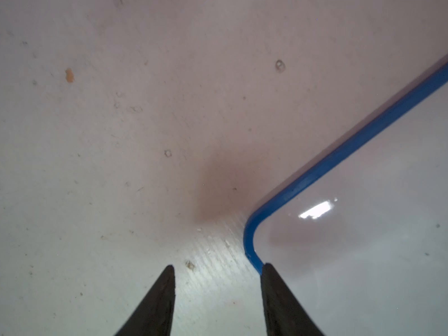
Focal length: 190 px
(1) From where the fingers are now, what move reaches the blue-rimmed whiteboard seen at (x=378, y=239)? Give all three directions. In cm, please. Answer in JSON. Positive means right and down and forward.
Solution: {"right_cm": 8.8, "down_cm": -0.6, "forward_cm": 1.7}
